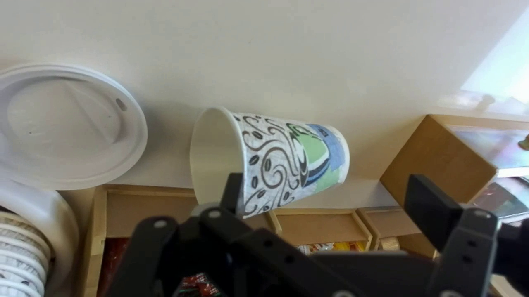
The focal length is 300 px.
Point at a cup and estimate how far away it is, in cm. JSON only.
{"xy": [289, 158], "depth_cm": 21.1}
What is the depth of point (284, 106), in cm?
26.1
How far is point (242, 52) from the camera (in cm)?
21.3
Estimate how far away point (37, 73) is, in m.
0.164
